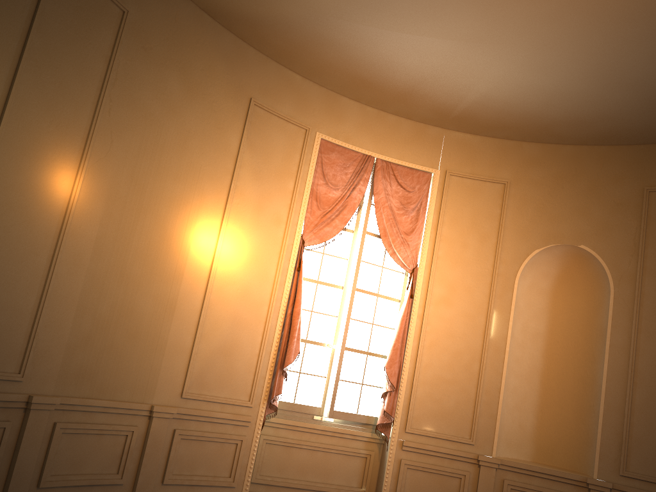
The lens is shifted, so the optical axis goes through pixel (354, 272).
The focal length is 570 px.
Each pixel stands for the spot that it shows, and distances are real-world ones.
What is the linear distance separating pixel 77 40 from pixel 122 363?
2378 mm

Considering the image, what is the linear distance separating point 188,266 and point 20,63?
1.97 m

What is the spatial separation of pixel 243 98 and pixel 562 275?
3822 millimetres

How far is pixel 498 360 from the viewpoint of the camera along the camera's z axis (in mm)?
5809

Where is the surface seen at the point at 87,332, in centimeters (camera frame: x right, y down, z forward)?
(-197, 45, 420)

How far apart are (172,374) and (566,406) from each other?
13.0ft

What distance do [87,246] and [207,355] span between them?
1.42m

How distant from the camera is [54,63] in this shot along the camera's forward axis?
12.4 feet

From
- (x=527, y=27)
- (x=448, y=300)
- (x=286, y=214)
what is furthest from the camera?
(x=448, y=300)

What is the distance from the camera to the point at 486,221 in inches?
241

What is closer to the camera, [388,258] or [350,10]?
[350,10]

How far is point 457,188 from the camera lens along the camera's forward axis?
6202mm

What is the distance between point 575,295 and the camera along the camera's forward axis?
618 centimetres

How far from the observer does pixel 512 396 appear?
19.6 ft

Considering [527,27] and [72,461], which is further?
[527,27]

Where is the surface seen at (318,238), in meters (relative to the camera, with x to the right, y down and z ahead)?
(-0.36, -0.34, 5.73)

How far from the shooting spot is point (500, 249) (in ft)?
19.8

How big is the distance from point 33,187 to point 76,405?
5.19 feet

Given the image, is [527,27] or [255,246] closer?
[527,27]

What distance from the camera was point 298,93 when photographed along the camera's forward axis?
572 centimetres

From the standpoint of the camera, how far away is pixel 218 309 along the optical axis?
16.7ft

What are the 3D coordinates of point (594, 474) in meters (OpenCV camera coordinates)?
(2.24, 1.89, 5.31)

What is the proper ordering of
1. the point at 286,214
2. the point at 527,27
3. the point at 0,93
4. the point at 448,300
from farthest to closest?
the point at 448,300 > the point at 286,214 > the point at 527,27 > the point at 0,93
